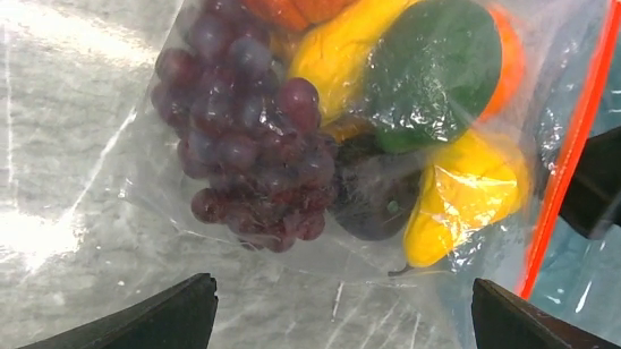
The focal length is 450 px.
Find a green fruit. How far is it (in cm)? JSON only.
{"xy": [434, 71], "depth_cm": 21.0}
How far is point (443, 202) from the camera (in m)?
0.24
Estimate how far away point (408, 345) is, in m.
0.38
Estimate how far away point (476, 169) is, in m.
0.23
